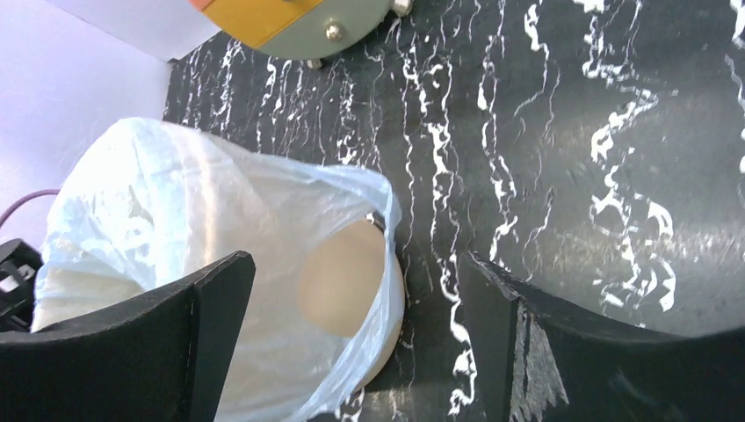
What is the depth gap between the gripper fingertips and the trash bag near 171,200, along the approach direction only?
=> roughly 7cm
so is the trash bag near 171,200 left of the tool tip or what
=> yes
